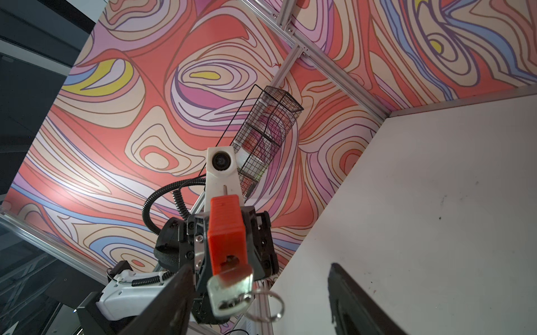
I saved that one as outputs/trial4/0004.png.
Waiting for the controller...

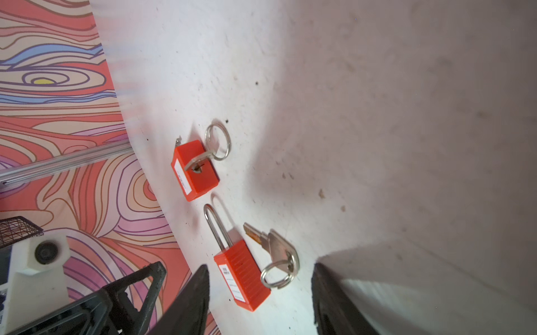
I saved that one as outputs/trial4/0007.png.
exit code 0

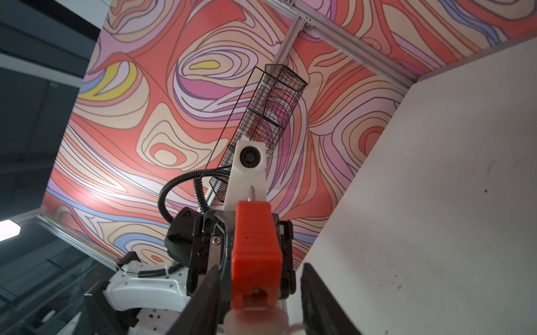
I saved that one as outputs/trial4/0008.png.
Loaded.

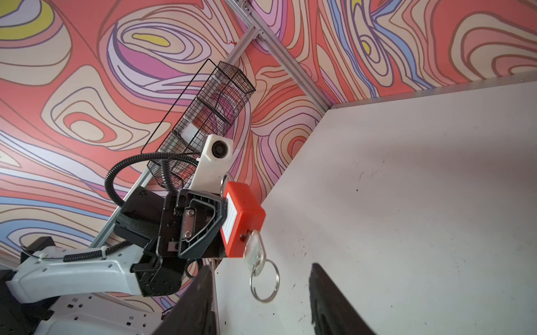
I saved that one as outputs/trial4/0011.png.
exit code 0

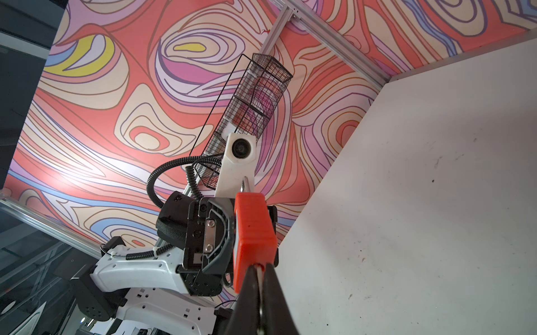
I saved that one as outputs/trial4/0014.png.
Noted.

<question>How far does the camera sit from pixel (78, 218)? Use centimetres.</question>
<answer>69.5 cm.</answer>
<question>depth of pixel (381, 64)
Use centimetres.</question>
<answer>58.6 cm.</answer>
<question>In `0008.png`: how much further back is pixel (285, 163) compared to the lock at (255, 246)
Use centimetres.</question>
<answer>56.4 cm.</answer>
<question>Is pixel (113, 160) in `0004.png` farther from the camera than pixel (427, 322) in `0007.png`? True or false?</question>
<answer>True.</answer>
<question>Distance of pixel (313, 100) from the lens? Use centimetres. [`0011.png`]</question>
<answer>74.8 cm.</answer>
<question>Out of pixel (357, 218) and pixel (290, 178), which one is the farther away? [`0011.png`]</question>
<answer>Pixel (290, 178).</answer>
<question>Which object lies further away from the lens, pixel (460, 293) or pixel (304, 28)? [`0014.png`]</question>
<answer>Pixel (304, 28).</answer>
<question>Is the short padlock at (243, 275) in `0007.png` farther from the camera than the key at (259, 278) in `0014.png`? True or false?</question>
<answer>True.</answer>
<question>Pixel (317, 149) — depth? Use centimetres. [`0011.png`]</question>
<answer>61.7 cm.</answer>
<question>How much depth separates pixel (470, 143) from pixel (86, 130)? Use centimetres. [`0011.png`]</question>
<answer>28.0 cm.</answer>
